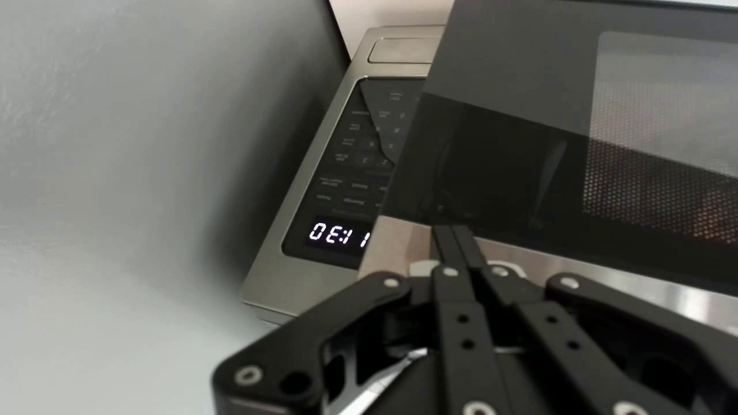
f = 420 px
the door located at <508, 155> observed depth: 8 in
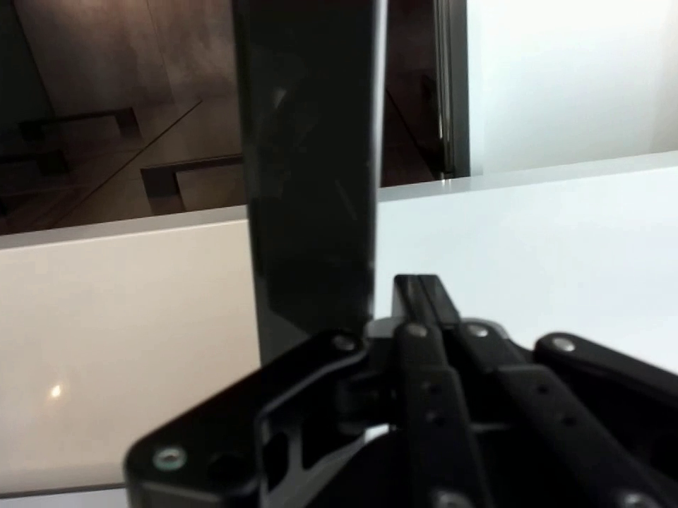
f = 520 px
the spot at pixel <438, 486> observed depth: 3 in
